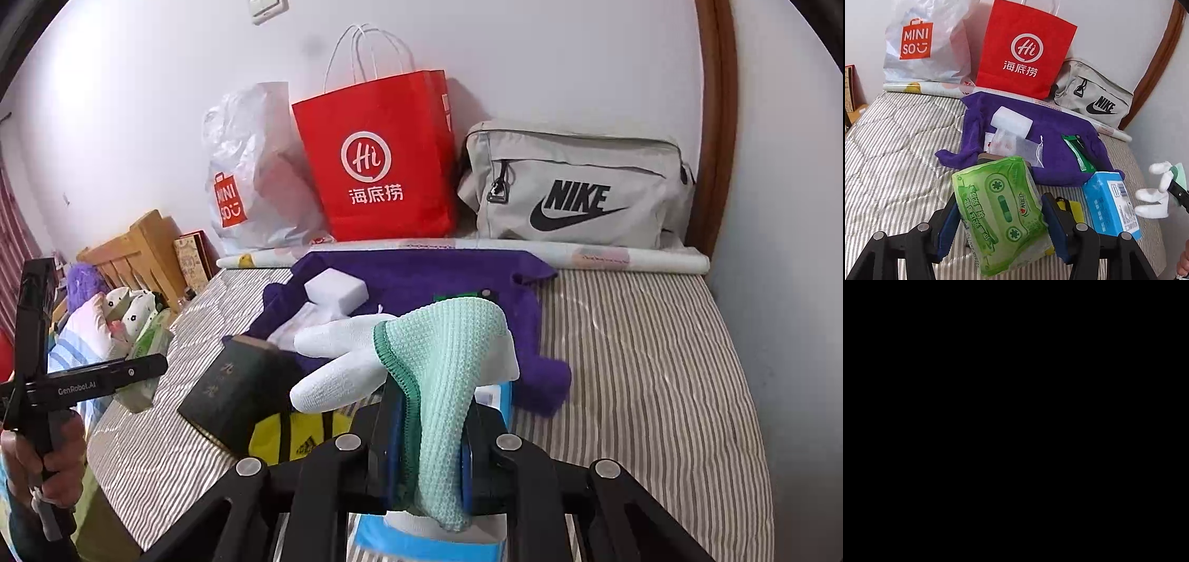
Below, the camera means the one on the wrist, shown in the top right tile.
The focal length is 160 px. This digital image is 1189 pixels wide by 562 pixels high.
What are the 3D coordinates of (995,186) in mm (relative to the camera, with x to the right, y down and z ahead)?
(-14, 30, 101)

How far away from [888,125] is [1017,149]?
0.926 ft

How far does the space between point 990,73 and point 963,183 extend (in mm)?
398

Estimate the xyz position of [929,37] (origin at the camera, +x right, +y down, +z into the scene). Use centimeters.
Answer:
(-18.7, -23.6, 26.9)

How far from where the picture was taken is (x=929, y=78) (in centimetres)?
34.2

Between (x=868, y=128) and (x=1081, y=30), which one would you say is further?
(x=1081, y=30)

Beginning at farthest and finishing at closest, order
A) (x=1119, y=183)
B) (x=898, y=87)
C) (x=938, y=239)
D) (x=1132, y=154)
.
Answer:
(x=1132, y=154) → (x=898, y=87) → (x=1119, y=183) → (x=938, y=239)

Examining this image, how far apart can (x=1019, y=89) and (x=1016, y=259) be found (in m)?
0.445

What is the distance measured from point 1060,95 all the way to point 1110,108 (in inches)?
7.48

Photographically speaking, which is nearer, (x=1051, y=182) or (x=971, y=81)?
(x=1051, y=182)

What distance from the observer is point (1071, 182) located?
0.298 meters

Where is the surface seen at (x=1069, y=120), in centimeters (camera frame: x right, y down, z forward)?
(15.3, -5.9, 44.6)

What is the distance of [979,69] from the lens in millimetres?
419

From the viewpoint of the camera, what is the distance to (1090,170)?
349 millimetres

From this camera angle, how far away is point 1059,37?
36.3 centimetres

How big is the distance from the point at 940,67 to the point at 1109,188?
453mm

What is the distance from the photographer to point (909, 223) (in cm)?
16.4

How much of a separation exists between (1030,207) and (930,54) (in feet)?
1.228

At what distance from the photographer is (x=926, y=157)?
24.9 centimetres

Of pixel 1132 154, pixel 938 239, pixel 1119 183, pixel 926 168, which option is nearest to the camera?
pixel 938 239

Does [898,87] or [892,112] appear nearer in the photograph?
[892,112]

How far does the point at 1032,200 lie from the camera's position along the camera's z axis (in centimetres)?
10.2

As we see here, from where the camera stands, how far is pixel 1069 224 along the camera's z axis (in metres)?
0.077
